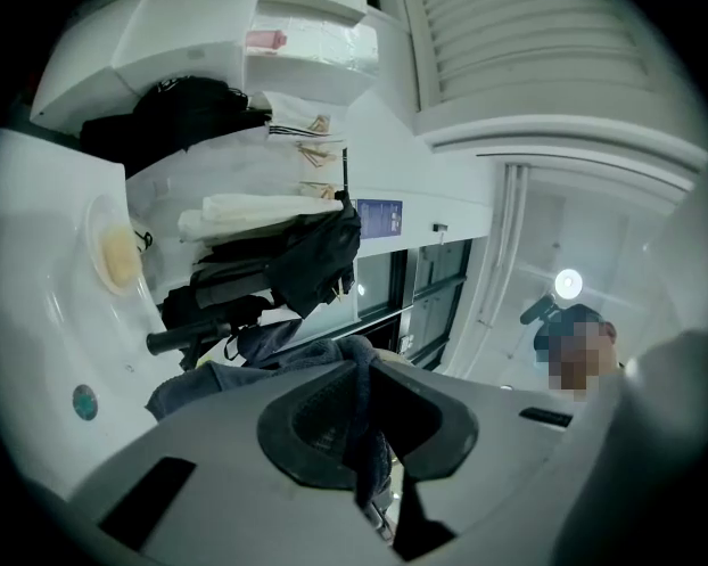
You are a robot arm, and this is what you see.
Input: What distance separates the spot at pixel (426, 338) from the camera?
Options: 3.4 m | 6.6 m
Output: 3.4 m
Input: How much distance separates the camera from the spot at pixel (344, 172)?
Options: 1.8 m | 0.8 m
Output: 0.8 m
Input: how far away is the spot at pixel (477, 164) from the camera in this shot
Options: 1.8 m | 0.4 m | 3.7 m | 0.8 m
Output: 1.8 m
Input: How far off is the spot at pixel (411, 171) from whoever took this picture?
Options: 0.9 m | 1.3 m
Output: 1.3 m
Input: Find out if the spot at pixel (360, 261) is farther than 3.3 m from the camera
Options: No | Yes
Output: No
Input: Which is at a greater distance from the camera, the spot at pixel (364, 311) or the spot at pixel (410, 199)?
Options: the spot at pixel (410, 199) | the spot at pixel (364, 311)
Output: the spot at pixel (364, 311)
